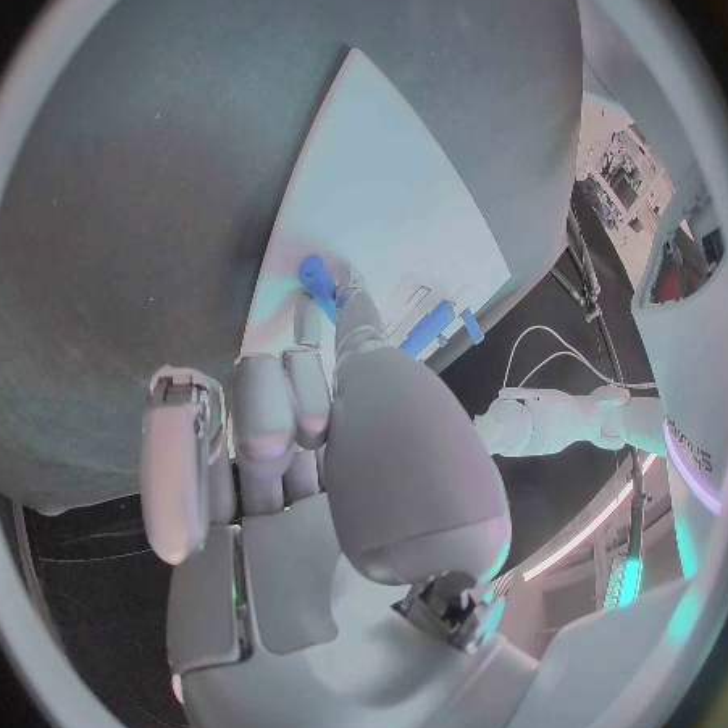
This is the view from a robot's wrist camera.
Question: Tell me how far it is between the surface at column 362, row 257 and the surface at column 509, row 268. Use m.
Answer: 0.288 m

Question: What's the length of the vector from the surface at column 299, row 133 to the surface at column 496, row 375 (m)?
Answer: 0.809 m

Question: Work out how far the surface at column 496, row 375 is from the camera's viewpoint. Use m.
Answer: 0.692 m

